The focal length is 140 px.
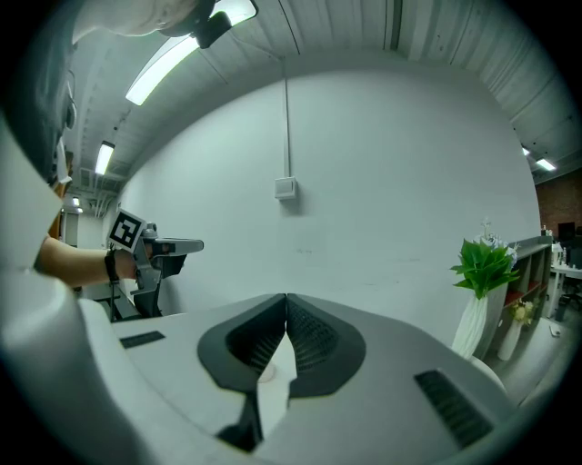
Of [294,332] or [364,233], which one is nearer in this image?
[294,332]

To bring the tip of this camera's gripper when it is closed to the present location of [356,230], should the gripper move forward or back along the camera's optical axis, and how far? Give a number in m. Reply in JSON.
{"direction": "forward", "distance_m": 0.392}

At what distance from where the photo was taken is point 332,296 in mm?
509

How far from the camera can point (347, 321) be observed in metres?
0.065

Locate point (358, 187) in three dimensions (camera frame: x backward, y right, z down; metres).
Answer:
(-0.503, 0.269, -0.170)

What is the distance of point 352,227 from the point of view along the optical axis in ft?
1.654

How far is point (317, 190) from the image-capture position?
0.552 meters

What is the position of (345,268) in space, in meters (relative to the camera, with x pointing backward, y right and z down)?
(-0.504, 0.210, 0.149)

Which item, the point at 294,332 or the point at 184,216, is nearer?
the point at 294,332

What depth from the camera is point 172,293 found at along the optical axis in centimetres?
84.5

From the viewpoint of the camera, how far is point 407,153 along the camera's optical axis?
17.31 inches

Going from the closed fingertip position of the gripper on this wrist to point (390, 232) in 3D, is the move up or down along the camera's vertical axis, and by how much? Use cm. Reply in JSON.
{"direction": "up", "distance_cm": 4.2}

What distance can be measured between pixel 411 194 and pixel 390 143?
246mm

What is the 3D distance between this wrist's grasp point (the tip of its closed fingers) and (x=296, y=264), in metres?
0.465

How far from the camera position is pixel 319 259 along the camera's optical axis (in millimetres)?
535

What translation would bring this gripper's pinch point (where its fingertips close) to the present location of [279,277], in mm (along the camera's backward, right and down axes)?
(-474, -43, 155)

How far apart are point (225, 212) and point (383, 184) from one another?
758 mm

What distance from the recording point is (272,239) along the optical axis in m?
0.600

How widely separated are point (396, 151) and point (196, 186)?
1129 millimetres

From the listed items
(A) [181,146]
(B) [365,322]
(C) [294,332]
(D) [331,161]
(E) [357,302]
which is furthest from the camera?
(A) [181,146]

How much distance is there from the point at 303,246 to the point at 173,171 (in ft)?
4.183

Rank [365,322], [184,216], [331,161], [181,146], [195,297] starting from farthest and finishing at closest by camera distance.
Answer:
[181,146], [184,216], [195,297], [331,161], [365,322]

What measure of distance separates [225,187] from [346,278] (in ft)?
2.466

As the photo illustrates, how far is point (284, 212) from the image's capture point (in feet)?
1.937

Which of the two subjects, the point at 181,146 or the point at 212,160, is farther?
the point at 181,146

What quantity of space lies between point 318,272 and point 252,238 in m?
0.335

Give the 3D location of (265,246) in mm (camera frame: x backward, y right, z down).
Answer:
(-607, -113, 74)
